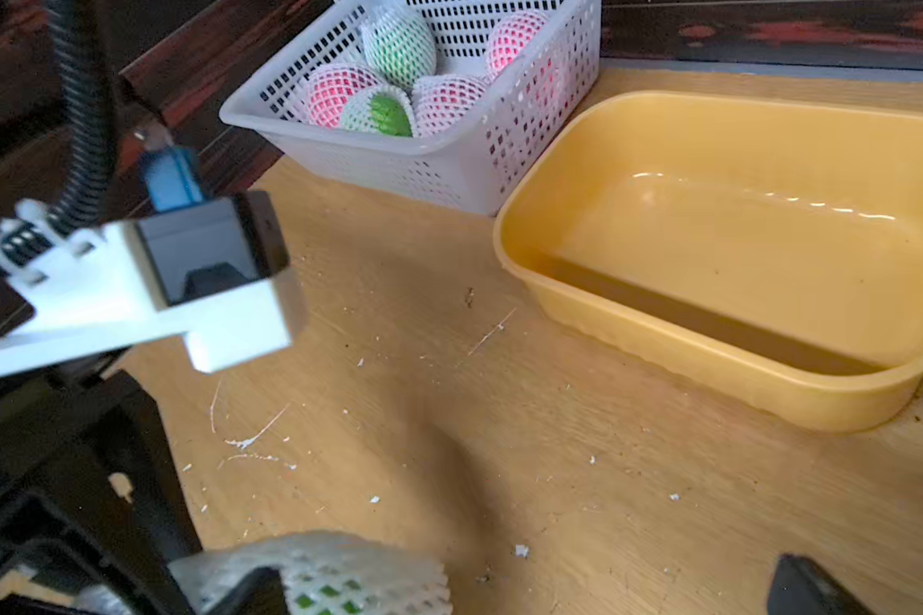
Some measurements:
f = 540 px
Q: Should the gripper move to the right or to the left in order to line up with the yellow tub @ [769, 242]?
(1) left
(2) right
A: (2)
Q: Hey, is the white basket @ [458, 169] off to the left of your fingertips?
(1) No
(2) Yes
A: (2)
